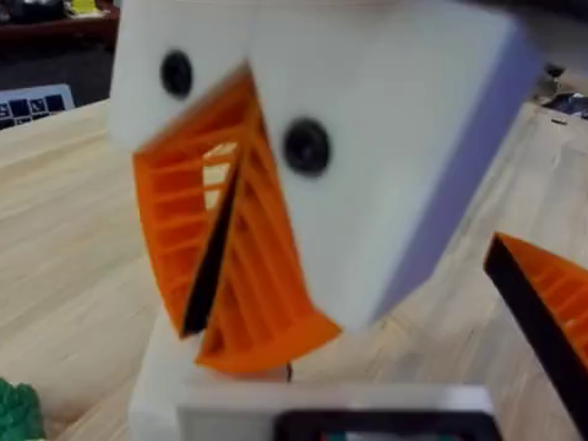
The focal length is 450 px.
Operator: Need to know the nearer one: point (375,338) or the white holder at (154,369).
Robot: the white holder at (154,369)
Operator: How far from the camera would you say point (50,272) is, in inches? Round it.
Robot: 15 in
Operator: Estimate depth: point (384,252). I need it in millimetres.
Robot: 86 mm
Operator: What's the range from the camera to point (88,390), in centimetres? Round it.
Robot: 30 cm
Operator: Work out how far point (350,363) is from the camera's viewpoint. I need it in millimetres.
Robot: 343 mm
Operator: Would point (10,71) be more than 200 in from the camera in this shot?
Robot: no
